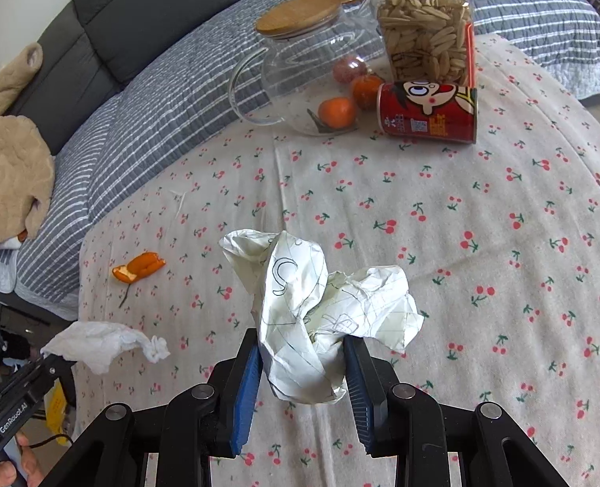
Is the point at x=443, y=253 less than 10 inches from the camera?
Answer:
yes
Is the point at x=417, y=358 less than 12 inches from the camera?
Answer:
yes
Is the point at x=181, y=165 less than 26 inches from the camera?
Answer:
yes
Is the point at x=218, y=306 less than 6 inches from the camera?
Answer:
no
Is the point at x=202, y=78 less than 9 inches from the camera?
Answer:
no
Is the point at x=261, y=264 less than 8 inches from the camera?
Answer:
yes
